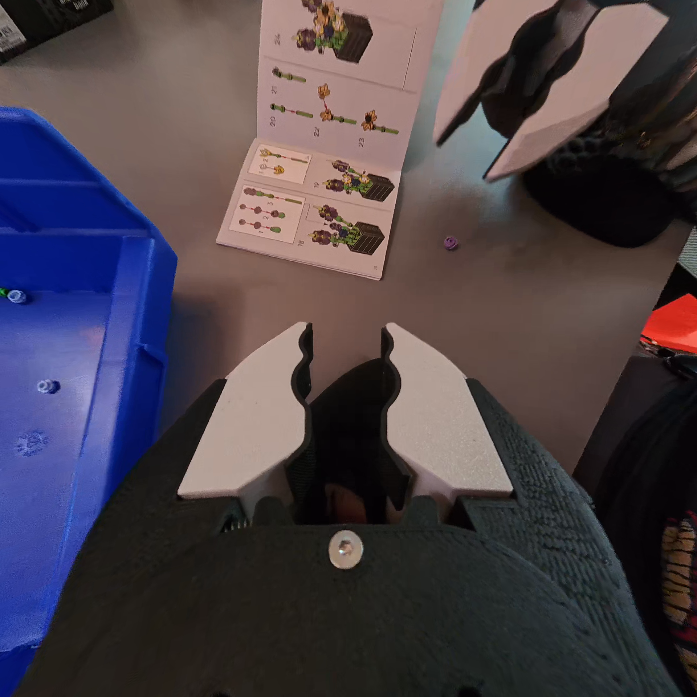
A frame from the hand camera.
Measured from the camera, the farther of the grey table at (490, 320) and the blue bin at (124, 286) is the grey table.
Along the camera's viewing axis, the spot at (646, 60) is 0.13m out.
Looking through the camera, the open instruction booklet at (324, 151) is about 0.24m away.
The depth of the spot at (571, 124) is 0.13m.
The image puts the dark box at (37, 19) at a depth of 0.24m.
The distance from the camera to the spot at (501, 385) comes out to 0.20m.
